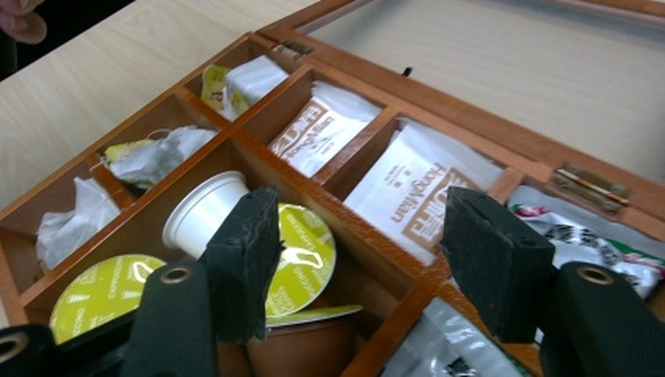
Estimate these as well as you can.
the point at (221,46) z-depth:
32.2 centimetres.
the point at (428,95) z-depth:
17.5 centimetres.
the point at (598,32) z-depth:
24.2 centimetres.
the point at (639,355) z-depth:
4.6 centimetres.
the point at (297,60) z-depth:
20.5 centimetres.
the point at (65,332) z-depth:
14.4 centimetres.
